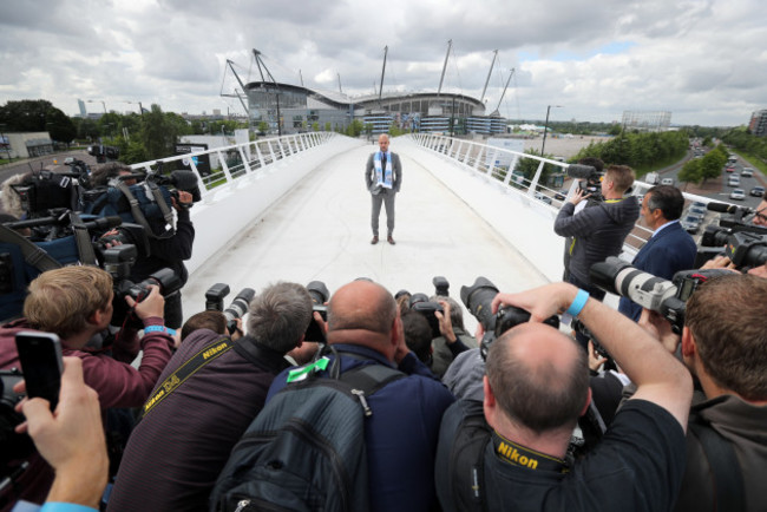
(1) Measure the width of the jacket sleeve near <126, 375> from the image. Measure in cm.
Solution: 20.9 centimetres.
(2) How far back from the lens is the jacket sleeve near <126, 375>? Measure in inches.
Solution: 59.0 inches.
